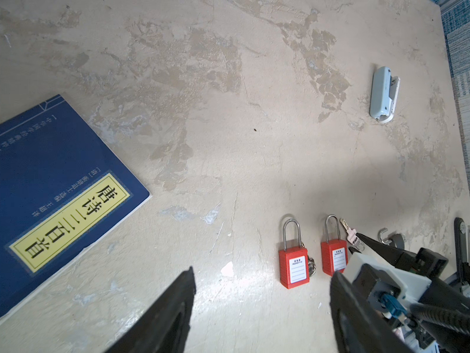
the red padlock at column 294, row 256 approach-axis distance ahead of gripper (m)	0.14
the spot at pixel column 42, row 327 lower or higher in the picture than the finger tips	lower
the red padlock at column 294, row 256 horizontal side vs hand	right
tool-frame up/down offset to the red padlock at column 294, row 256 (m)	down: 0.14
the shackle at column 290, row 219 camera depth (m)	0.30
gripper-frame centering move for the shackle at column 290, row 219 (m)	right: 0.05; down: 0.11
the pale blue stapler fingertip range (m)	0.45
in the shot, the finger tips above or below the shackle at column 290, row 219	below
